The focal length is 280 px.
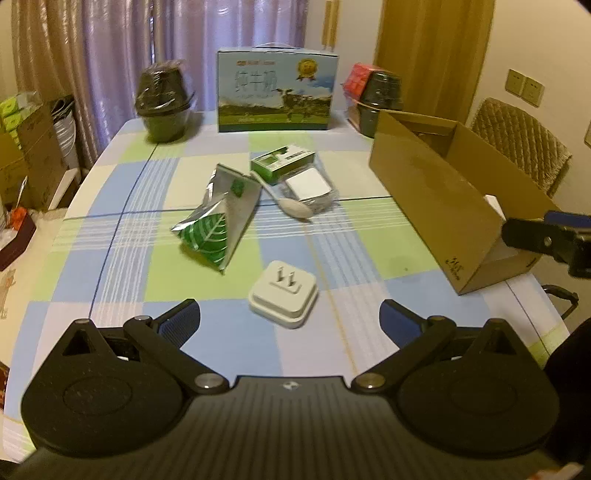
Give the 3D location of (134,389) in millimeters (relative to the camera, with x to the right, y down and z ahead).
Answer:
(-37, 37, 50)

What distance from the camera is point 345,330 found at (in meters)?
0.280

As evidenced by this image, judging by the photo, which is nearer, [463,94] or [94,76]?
[463,94]

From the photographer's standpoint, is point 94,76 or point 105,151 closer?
point 105,151

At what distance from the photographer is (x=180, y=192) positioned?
0.434 metres

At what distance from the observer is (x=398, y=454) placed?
1.43 inches

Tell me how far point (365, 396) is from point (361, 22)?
40.32 inches

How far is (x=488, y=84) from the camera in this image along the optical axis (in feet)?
2.446

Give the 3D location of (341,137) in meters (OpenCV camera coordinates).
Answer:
(0.125, -0.242, 0.646)

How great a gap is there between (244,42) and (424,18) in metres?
0.973

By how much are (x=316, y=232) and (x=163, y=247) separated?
8.48 inches

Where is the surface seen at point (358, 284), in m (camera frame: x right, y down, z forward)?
(0.084, 0.060, 0.329)

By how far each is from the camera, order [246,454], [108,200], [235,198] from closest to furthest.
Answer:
[246,454] < [235,198] < [108,200]

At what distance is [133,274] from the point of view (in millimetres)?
306

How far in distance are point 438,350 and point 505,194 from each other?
505 mm

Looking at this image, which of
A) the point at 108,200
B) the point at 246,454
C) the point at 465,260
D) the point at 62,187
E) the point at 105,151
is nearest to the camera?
the point at 246,454

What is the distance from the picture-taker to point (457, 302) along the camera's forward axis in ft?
1.019

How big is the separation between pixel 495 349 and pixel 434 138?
567 mm

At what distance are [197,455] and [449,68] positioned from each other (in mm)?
1125

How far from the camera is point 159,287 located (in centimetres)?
29.9

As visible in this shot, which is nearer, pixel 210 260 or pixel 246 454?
pixel 246 454

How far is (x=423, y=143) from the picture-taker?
1.171ft

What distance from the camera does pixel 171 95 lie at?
0.481 metres
